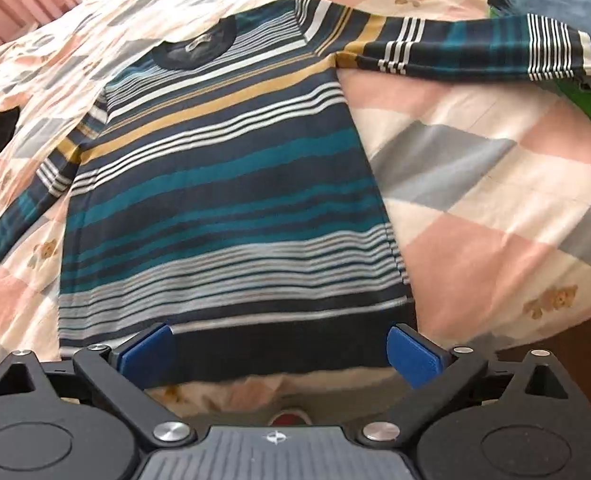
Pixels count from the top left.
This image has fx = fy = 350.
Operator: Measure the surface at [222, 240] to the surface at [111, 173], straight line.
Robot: 238 mm
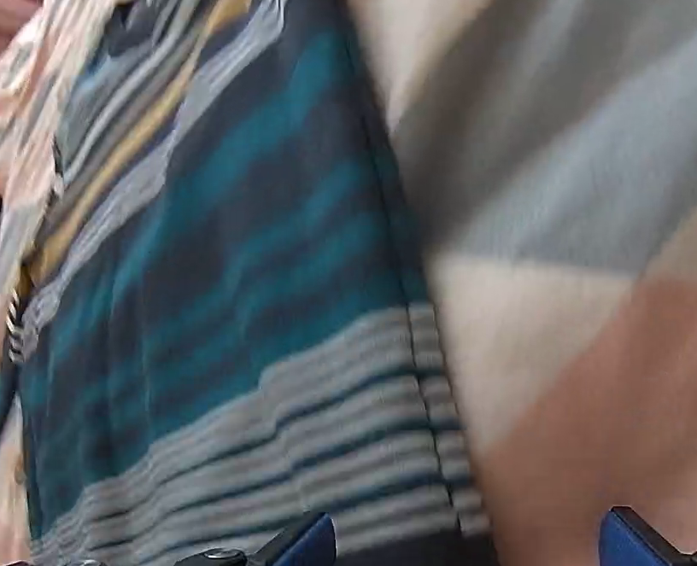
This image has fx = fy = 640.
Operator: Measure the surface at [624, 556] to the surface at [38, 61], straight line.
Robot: 1107 mm
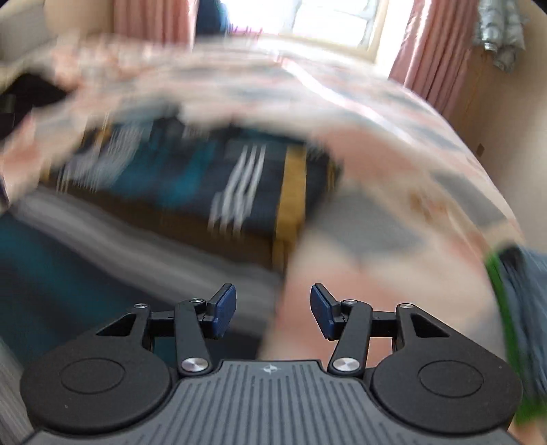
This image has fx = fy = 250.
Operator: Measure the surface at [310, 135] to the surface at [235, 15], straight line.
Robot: 2241 mm
